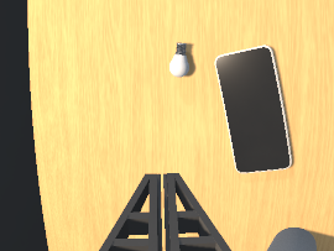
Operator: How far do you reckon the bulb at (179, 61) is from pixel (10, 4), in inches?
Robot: I'd say 16.9 inches.
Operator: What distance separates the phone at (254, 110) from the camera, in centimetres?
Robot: 38.5 centimetres or so.
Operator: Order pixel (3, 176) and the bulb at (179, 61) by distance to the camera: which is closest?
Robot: The bulb at (179, 61) is closest.
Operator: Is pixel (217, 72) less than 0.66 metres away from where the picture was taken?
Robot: yes
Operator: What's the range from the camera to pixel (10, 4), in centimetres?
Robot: About 60.9 centimetres from the camera.
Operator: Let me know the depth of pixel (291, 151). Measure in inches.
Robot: Close to 15.1 inches.
